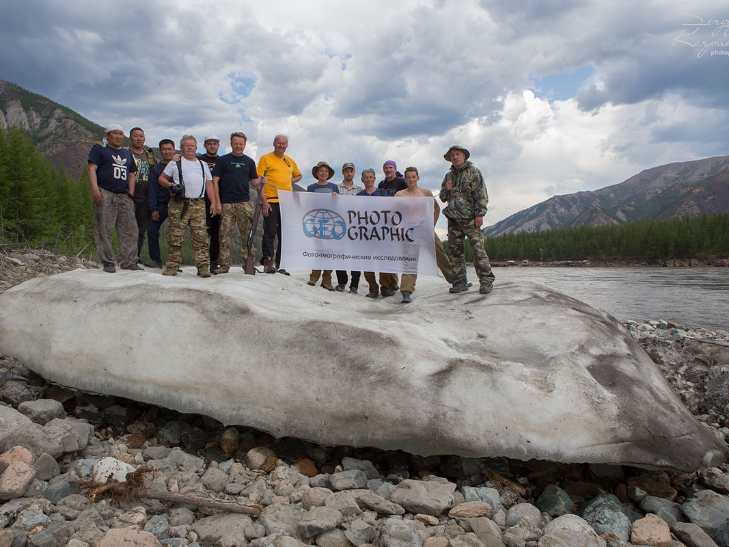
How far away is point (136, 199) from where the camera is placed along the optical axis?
7.87 metres

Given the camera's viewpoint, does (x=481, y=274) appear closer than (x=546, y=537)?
No

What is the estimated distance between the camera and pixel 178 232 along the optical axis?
6327 millimetres

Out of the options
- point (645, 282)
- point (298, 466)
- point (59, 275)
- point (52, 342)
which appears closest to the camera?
point (298, 466)

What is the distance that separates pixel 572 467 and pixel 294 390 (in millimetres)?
2647

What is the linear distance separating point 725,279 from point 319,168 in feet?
120

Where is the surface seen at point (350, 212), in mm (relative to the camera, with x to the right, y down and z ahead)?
(-243, -1087, 7719)

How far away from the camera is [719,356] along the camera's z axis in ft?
19.5

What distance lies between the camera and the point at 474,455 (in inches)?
141

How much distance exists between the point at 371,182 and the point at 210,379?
5.00 meters

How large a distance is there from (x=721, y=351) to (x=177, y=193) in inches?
312

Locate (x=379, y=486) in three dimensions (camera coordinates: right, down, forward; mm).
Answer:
(125, 1780, 3641)

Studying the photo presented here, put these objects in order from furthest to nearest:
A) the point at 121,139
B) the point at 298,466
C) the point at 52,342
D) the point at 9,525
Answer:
the point at 121,139
the point at 52,342
the point at 298,466
the point at 9,525

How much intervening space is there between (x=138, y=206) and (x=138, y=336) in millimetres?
4311

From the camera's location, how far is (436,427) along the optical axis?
3.68 metres

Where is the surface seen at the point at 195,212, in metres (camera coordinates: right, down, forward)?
(-2.47, -0.89, 6.34)

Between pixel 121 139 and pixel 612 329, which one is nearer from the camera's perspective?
pixel 612 329

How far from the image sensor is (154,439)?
14.4 ft

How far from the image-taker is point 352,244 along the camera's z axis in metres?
7.73

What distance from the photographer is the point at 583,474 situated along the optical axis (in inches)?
155

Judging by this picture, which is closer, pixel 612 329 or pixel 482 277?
pixel 612 329

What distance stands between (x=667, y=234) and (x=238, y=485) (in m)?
80.5

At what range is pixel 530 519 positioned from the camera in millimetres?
3181
